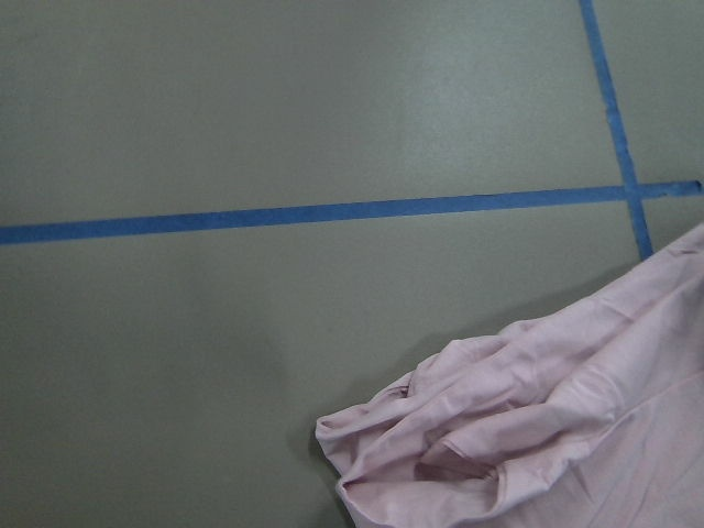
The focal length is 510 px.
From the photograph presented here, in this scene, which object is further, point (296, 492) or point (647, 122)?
point (647, 122)

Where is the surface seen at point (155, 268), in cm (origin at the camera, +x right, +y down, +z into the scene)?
(-10.7, 0.1, 27.8)

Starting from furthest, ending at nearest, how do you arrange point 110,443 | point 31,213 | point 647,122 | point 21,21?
point 647,122 > point 21,21 > point 31,213 > point 110,443

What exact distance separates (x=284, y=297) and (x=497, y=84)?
0.19 metres

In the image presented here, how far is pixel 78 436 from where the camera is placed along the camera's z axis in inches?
10.12

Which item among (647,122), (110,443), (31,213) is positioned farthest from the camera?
(647,122)

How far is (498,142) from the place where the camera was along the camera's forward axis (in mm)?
317

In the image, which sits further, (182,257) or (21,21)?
(21,21)

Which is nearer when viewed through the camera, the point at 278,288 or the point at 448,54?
the point at 278,288

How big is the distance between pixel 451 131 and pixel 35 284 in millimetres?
251

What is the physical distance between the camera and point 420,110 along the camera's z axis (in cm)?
31.6

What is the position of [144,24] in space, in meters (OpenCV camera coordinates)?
(-0.126, -0.147, 0.310)

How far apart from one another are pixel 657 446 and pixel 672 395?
0.101 feet

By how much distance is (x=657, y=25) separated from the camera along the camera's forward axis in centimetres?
35.2

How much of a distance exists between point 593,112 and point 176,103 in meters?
0.26

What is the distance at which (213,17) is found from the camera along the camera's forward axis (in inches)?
12.44

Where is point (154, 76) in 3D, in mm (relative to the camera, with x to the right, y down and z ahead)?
(-117, -113, 303)

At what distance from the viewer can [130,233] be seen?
0.28 metres

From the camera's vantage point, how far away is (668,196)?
1.064ft

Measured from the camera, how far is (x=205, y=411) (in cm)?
26.5

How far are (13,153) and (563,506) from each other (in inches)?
14.09

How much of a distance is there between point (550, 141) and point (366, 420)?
0.672 feet

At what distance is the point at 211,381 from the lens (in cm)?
26.8
